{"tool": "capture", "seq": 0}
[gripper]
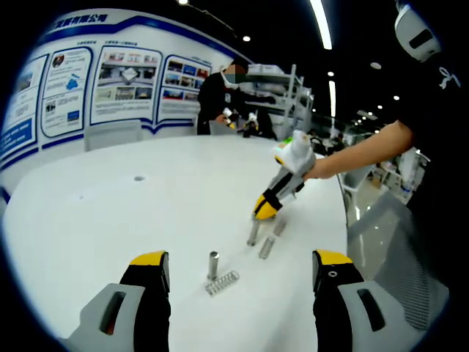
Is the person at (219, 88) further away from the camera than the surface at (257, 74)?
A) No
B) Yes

A) No

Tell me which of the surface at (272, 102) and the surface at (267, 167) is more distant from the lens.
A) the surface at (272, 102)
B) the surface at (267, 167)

A) the surface at (272, 102)

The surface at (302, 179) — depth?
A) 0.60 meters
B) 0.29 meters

B) 0.29 meters

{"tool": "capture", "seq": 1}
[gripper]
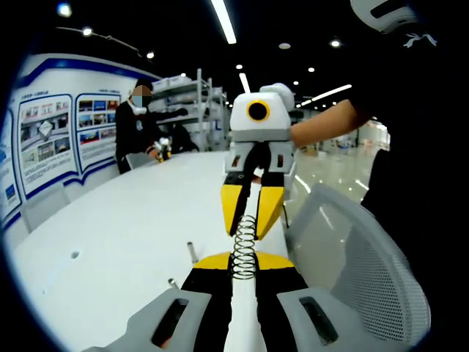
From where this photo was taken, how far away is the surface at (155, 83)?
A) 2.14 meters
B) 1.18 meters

A) 2.14 meters

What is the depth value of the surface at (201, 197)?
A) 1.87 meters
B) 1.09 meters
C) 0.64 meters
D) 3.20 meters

C) 0.64 meters

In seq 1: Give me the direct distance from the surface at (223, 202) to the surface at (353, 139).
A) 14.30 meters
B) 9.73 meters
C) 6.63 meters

C) 6.63 meters

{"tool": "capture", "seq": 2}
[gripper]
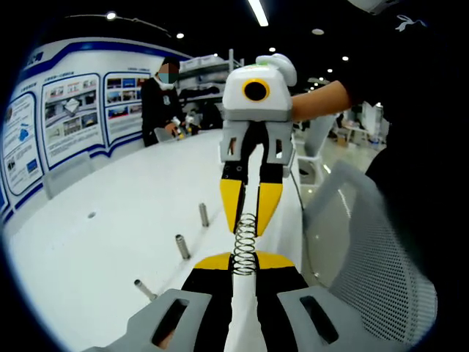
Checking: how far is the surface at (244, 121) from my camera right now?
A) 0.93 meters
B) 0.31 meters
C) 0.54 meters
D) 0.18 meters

D) 0.18 meters

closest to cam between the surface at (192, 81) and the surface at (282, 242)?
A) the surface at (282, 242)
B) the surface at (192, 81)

A) the surface at (282, 242)

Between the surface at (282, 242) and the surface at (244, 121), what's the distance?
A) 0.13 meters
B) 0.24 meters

B) 0.24 meters

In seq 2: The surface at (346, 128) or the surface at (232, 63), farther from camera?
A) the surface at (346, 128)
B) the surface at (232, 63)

A) the surface at (346, 128)

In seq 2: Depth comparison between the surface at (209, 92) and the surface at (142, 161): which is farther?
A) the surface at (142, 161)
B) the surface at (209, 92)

B) the surface at (209, 92)

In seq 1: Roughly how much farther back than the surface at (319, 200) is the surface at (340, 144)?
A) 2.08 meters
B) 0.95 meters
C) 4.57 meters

C) 4.57 meters

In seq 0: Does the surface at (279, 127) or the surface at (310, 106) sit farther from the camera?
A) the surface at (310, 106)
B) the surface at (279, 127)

A) the surface at (310, 106)

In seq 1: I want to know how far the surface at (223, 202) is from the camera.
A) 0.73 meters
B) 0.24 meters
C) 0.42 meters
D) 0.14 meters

D) 0.14 meters

